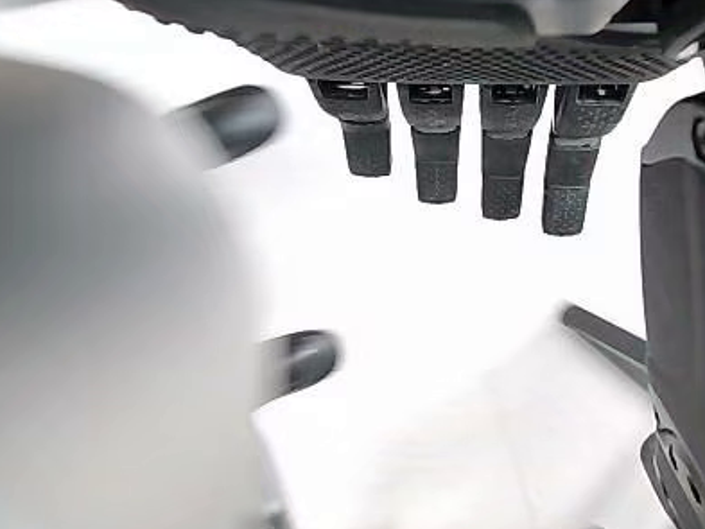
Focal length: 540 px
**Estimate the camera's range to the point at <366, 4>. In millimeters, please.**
55mm.

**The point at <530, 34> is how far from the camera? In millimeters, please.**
57mm.

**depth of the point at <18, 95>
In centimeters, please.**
20.0cm.

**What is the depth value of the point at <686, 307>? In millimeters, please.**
78mm.

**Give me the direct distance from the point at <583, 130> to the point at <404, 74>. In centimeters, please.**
6.9cm.

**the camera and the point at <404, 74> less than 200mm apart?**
Yes.

